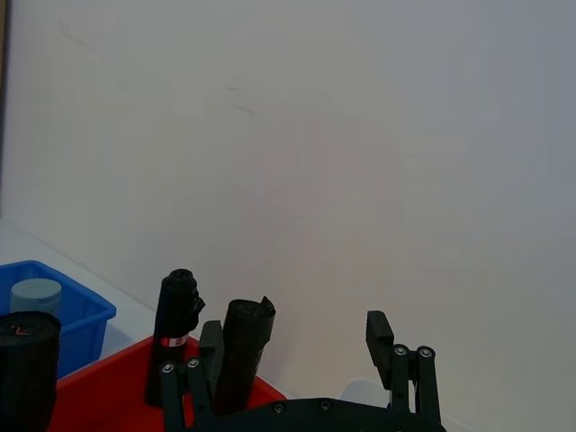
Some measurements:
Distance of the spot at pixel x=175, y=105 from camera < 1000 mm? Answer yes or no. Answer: yes
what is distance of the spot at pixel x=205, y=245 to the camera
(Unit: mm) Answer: 528
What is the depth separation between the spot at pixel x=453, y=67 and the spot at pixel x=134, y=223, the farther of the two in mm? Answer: 224
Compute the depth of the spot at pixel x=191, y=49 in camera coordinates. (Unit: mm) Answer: 504
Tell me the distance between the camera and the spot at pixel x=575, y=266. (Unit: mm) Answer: 334
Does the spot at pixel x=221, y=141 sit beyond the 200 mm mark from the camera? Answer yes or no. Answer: yes
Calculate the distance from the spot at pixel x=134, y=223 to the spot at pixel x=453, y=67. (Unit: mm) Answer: 507
